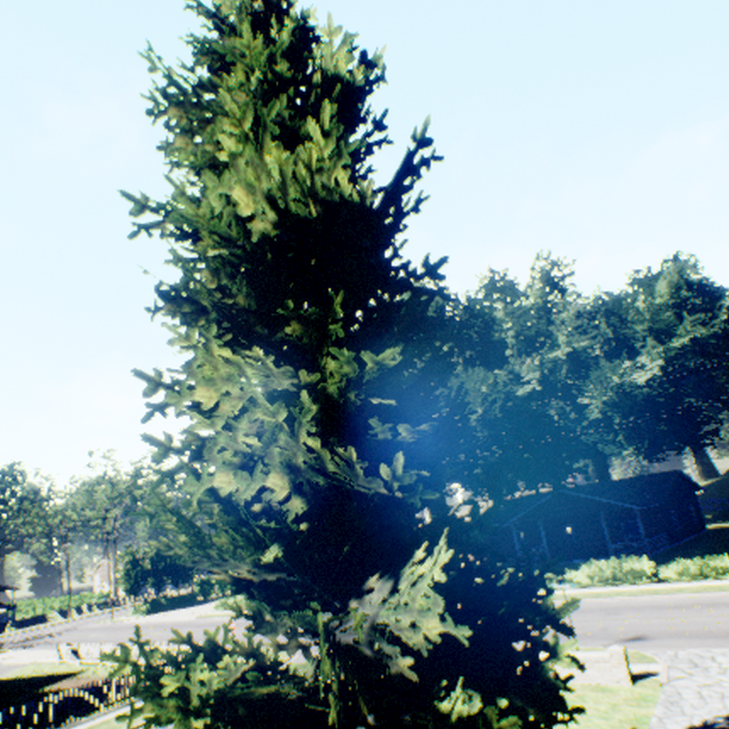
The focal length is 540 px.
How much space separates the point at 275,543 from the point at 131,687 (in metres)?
2.60

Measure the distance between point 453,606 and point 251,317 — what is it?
5387mm

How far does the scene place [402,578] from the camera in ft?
21.9

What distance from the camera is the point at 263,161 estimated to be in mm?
7905

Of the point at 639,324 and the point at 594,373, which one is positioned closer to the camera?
the point at 594,373

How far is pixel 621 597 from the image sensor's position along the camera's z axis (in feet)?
86.9

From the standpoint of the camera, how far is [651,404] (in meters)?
52.1

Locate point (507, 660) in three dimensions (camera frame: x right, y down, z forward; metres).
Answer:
(1.97, 4.12, 7.30)

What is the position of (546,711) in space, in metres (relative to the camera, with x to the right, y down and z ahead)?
(2.31, 4.43, 6.68)

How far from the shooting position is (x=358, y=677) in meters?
6.86

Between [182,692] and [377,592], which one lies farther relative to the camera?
[377,592]

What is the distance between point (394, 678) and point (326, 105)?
8029 mm

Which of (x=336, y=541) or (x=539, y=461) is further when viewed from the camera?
(x=539, y=461)

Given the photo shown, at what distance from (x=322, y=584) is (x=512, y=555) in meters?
48.1

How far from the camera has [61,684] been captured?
85.0 feet

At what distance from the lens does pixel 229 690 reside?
5.99 meters

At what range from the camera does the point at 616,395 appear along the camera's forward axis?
168ft

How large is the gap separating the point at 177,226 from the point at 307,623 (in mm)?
7026

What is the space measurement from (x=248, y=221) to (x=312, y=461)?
3951 mm

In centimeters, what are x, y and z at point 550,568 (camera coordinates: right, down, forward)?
(290, 324, 848)

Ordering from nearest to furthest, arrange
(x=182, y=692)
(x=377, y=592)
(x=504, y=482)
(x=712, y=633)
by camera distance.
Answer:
1. (x=182, y=692)
2. (x=377, y=592)
3. (x=712, y=633)
4. (x=504, y=482)

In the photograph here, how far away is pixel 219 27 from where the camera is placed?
1101 centimetres

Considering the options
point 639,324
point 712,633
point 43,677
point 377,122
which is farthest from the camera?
point 639,324
